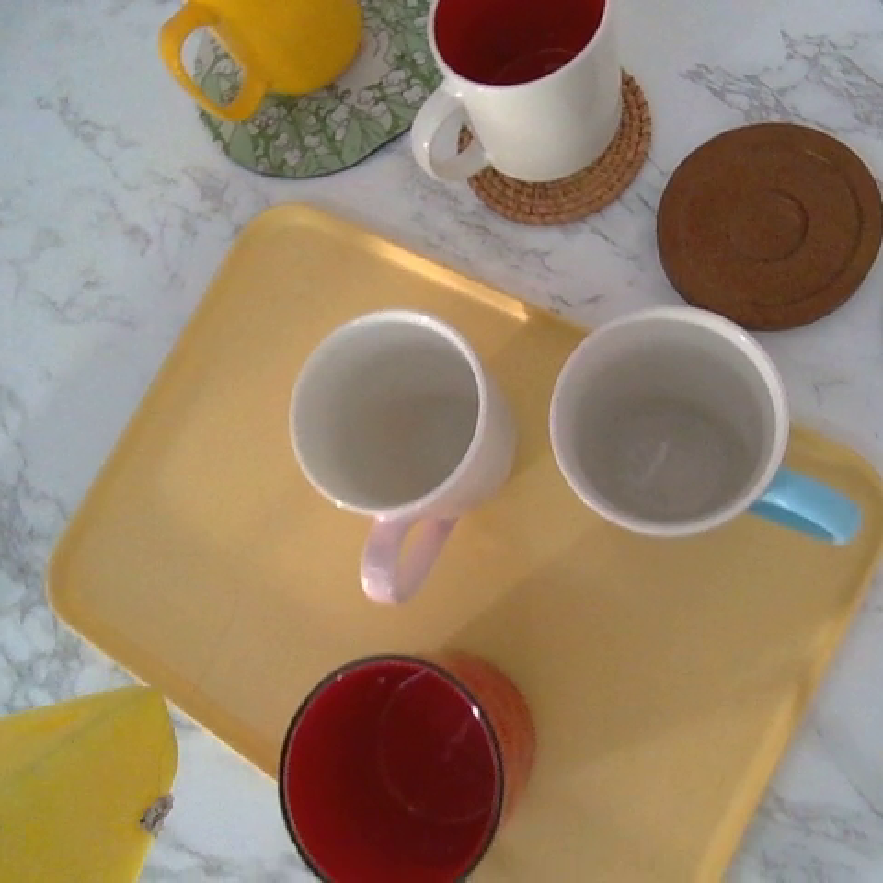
For the pinkish handle at (392,569) and the red cup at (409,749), the object farther from the fingertips of the gripper is the red cup.
Considering the light blue handle at (802,504) and the round brown wooden coaster at (769,212), the object closer to the gripper's fingertips is the light blue handle.
